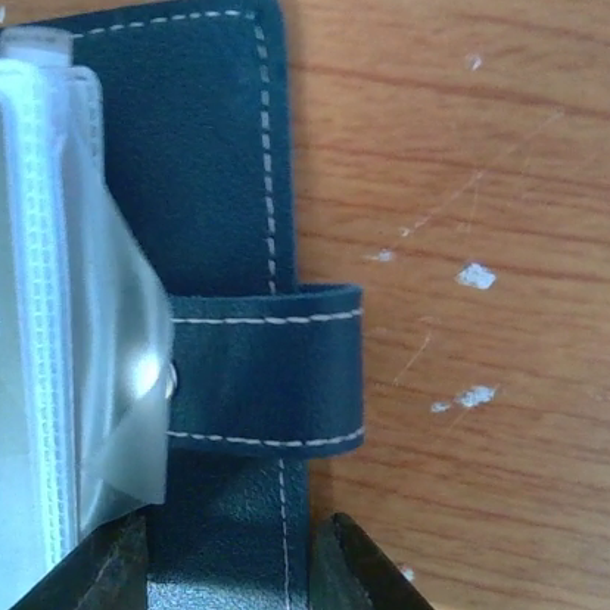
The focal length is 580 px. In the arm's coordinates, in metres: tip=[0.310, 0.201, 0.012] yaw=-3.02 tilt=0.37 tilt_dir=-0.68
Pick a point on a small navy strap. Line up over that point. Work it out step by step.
Small navy strap: at (267, 364)
Where the gripper would land: (235, 535)
Error right in the picture: about 0.007 m
Error up in the picture: about 0.032 m
Picture right, in the arm's axes = (cos(yaw), sin(yaw)) = (cos(-3.02), sin(-3.02)) = (-0.993, -0.121)
Picture up, in the arm's axes = (-sin(yaw), cos(yaw)) = (0.121, -0.993)
Move = error right * picture right + error up * picture up = 0.007 * (-0.993, -0.121) + 0.032 * (0.121, -0.993) = (-0.003, -0.033) m
New position = tip + move = (0.310, 0.201) + (-0.003, -0.033) = (0.307, 0.168) m
Length of the move = sqrt((-0.003)^2 + (-0.033)^2) = 0.033 m
Lined up before the move (within 0.02 m)? 0.033 >= 0.02, so no
